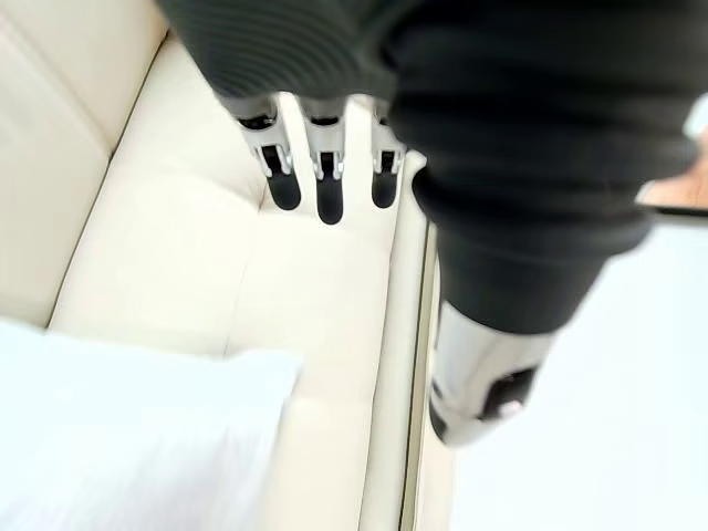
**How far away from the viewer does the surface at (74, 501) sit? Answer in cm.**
15.1 centimeters

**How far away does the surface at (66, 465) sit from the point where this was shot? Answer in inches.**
6.0 inches

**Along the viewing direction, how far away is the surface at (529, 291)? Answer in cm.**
6.6 centimeters

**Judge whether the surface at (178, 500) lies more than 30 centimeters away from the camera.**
no

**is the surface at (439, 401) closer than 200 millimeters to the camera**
yes

